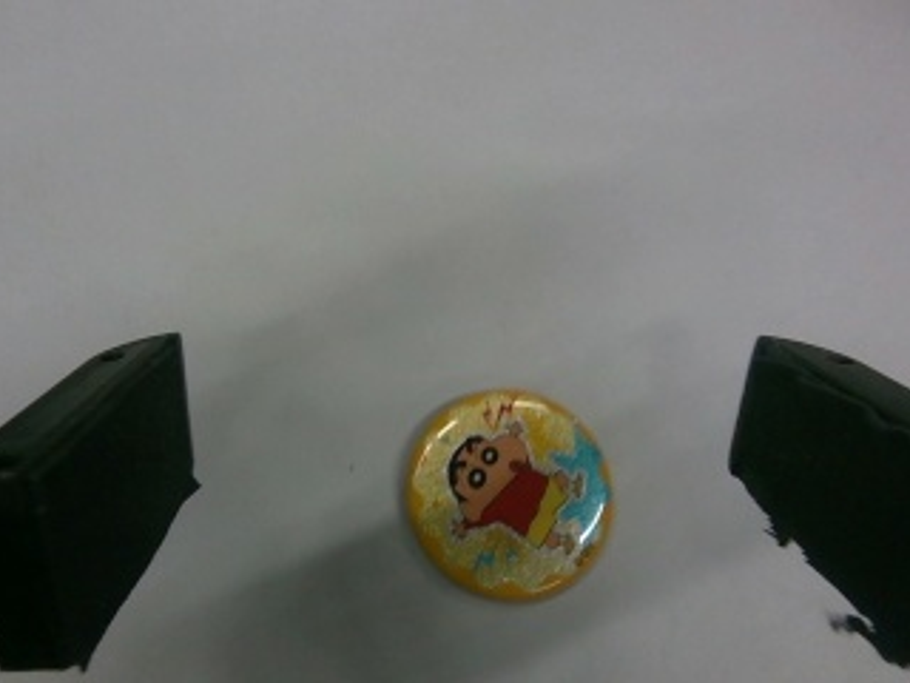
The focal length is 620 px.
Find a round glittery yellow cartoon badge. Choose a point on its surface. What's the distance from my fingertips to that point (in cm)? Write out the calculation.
Where the fingertips would meet: pixel (456, 383), depth ≈ 11.4 cm
Round glittery yellow cartoon badge: pixel (510, 490), depth ≈ 13.1 cm
Ahead = object depth - fingertip depth = 13.1 - 11.4 = 1.7 cm
Right of the fingertips ≈ 1.3 cm
Down from the fingertips ≈ 2.4 cm
Total distance = sqrt(ahead^2 + right^2 + down^2) = sqrt(1.7^2 + 1.3^2 + 2.4^2) = 3.2 cm
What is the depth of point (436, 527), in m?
0.130
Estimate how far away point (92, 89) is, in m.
0.183
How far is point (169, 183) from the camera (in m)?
0.170
